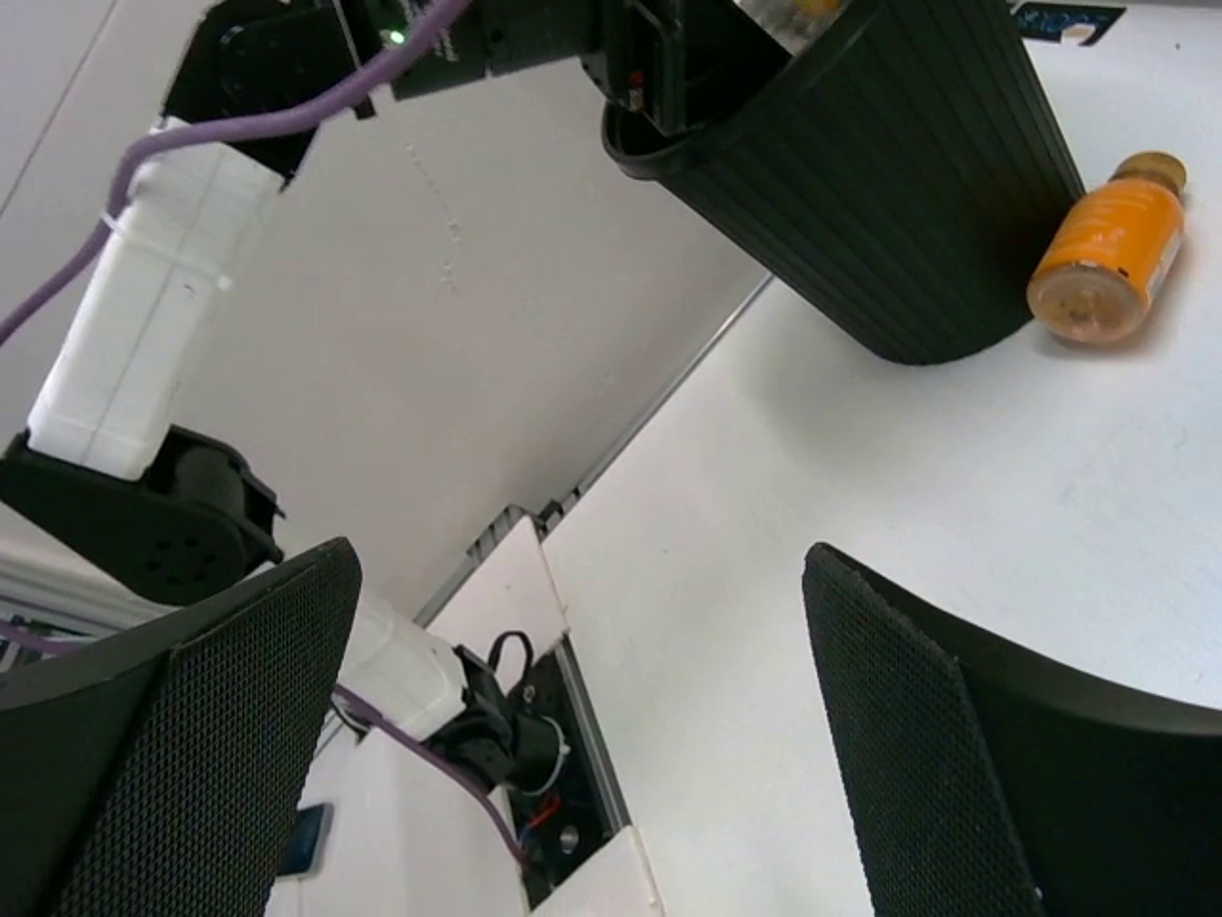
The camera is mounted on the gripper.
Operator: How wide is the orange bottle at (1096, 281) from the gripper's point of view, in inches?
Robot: I'd estimate 2.3 inches.
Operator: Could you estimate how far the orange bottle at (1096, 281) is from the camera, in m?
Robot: I'd say 0.415 metres.
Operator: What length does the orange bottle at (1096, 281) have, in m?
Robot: About 0.124 metres.
